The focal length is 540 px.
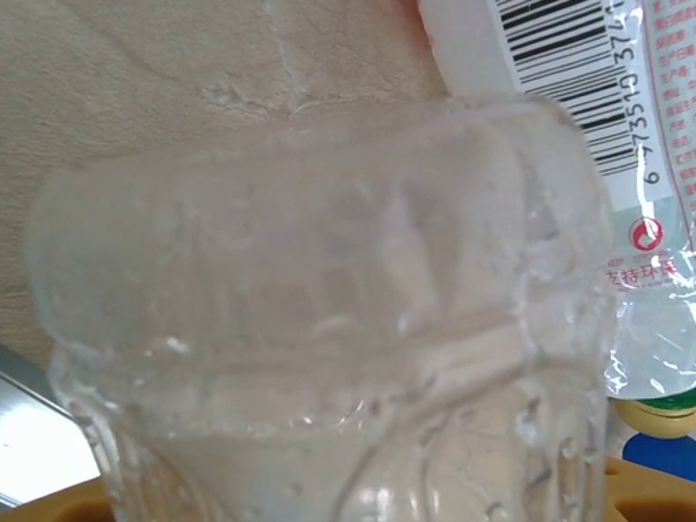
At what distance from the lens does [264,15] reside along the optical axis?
104 mm

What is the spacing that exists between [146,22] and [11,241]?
4.3 centimetres

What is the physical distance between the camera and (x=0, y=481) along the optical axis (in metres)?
0.103

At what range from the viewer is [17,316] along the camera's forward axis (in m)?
0.094

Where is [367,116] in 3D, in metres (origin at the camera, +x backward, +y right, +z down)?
(-0.118, 0.004, -0.032)

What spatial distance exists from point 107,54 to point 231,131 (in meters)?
0.024

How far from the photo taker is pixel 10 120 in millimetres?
88

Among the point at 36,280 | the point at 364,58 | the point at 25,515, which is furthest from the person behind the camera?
the point at 364,58

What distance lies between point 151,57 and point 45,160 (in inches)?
0.99

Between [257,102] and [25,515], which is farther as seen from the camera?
[257,102]

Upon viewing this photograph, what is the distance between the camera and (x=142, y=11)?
9.3cm

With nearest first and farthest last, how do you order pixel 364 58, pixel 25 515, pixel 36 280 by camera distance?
1. pixel 25 515
2. pixel 36 280
3. pixel 364 58

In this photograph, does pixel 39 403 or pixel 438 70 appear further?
pixel 438 70

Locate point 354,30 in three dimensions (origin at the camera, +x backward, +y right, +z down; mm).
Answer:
(-114, 2, -49)

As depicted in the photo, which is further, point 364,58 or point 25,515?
point 364,58

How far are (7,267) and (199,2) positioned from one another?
0.057 m

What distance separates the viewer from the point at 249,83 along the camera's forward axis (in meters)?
0.105

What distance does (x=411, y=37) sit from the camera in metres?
0.122

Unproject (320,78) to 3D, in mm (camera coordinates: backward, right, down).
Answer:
(-113, -6, -38)

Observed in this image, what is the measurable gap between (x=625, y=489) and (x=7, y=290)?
10.1cm

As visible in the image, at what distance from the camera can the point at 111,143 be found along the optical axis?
9.6cm

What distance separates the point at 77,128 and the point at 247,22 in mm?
36

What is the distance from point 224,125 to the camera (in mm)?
105
